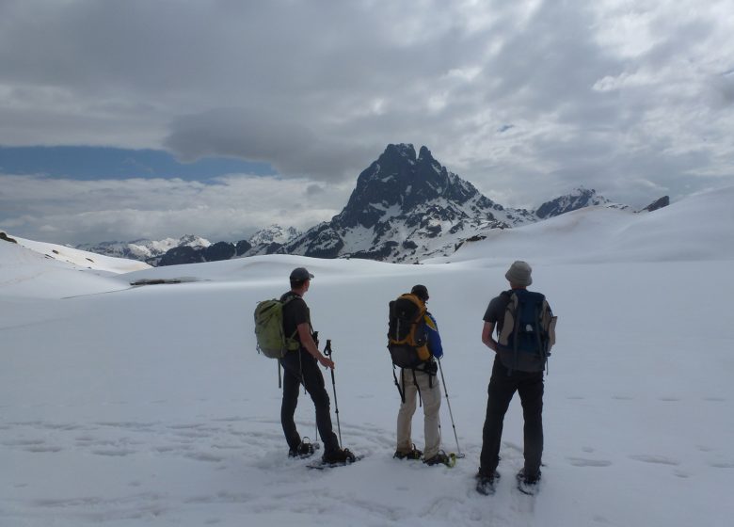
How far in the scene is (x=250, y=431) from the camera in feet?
25.6

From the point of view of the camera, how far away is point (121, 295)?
97.5 feet

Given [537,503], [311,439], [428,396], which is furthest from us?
[311,439]

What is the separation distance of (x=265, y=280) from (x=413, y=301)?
126 ft

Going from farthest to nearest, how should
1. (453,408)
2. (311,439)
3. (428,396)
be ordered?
(453,408) → (311,439) → (428,396)

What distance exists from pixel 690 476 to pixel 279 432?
6244 millimetres

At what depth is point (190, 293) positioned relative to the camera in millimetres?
30078

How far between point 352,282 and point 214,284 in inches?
506

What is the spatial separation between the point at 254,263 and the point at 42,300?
2774 cm

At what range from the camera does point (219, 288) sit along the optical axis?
109 ft

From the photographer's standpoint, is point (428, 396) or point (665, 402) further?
point (665, 402)

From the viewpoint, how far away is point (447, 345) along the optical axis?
14047mm

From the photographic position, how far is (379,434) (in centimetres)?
745

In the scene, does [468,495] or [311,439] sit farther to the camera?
[311,439]

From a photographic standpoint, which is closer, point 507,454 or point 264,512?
point 264,512

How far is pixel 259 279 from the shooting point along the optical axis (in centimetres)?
4694

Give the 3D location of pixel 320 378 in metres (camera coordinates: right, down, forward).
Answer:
(-0.69, 1.72, 6.37)

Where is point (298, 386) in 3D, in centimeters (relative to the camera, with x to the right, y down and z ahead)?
(-105, 189, 658)

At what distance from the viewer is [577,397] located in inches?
354

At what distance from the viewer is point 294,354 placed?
625 cm

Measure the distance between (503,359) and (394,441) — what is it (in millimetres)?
2722

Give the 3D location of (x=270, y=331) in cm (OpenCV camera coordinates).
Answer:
(-139, 98, 617)

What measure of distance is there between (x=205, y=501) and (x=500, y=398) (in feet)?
13.2
